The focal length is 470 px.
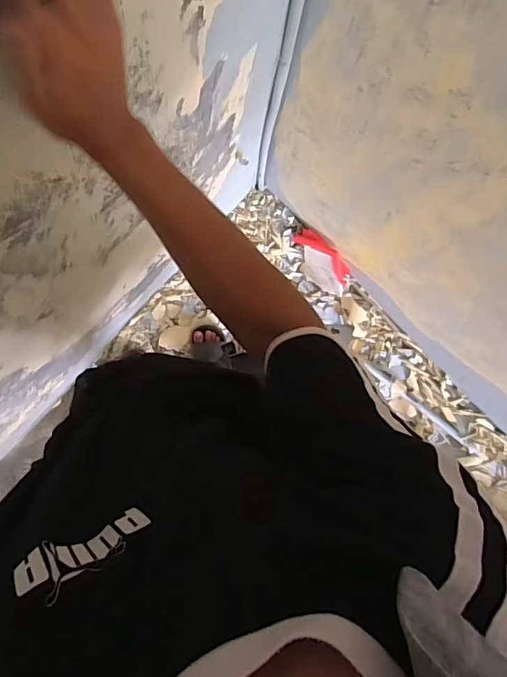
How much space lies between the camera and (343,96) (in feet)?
2.382

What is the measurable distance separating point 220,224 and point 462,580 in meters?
0.322

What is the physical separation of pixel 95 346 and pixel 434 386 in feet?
3.341

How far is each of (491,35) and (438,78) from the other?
9.2cm

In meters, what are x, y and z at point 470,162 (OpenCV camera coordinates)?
(0.277, -0.228, 0.640)

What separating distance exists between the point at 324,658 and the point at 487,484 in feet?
4.907

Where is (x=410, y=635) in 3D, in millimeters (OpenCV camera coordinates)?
(59, 114, 185)

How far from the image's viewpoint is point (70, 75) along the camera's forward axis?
0.319 m

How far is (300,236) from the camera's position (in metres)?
1.385

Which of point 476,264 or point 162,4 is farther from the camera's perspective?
point 476,264

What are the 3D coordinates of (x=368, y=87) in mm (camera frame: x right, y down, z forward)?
(155, -347, 671)

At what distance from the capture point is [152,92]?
520 mm

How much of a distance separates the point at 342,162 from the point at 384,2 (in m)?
0.371

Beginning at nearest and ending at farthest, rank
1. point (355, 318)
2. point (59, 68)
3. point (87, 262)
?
point (59, 68) < point (87, 262) < point (355, 318)

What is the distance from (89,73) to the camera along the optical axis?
331mm

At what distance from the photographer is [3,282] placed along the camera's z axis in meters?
0.563

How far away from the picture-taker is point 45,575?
238mm

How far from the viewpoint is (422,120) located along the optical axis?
25.15 inches

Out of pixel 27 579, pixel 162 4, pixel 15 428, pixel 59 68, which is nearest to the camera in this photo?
pixel 27 579

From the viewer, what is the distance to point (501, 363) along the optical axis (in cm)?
108.7

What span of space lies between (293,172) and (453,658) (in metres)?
1.062

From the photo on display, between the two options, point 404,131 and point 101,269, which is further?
point 101,269
